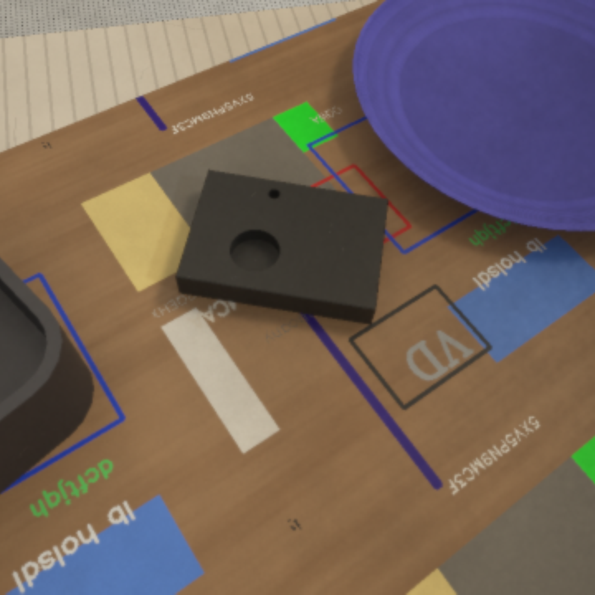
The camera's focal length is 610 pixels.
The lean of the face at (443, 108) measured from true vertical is 90 degrees.
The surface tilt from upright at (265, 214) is 90 degrees.
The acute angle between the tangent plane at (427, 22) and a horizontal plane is 20 degrees.
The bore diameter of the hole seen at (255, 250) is 0.8 in.
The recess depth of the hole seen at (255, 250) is 0.3 in.
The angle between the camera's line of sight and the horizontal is 61 degrees.
